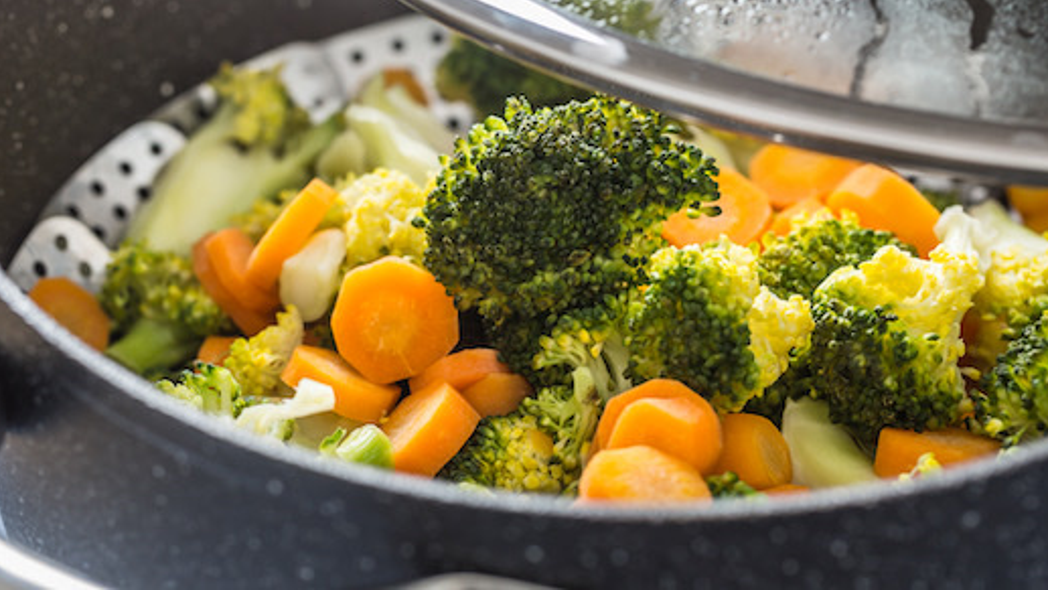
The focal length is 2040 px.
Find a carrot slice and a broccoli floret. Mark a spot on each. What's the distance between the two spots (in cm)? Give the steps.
Carrot slice: pixel (392, 319), depth ≈ 40.9 cm
Broccoli floret: pixel (556, 211), depth ≈ 38.9 cm
Difference in the image plane ≈ 3.8 cm
Depth difference = 40.9 − 38.9 = 2.0 cm
Distance = √(difference in the image plane² + depth difference²) = √(3.8² + 2.0²) = 4.3 cm
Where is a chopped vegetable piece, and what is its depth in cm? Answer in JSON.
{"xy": [641, 477], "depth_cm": 36.0}
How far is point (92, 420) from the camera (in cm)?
33.9
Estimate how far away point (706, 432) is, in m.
0.37
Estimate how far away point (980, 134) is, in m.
0.33
